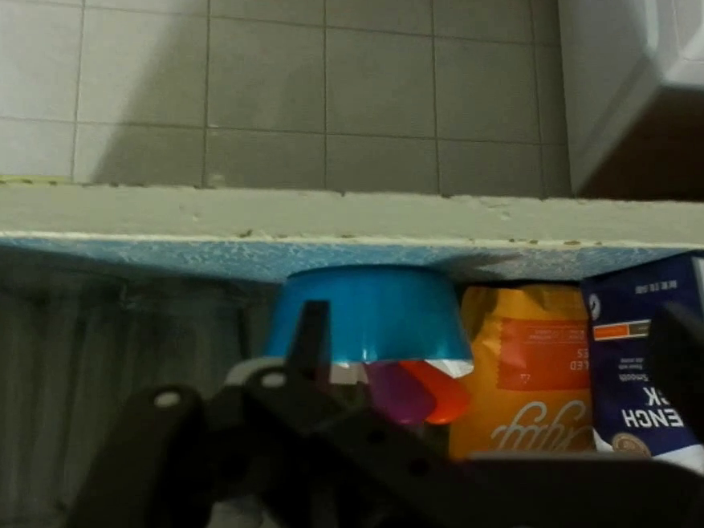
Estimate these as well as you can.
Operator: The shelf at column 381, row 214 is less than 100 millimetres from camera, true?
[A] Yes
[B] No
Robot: B
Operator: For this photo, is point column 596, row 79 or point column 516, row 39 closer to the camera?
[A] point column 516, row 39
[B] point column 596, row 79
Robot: B
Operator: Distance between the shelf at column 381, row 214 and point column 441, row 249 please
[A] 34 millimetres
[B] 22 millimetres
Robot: A
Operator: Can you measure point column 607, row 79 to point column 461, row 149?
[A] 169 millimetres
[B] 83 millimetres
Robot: A
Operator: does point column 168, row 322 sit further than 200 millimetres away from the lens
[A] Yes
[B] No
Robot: A
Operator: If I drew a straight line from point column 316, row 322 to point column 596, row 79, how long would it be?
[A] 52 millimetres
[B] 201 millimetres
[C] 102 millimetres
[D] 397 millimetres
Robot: D
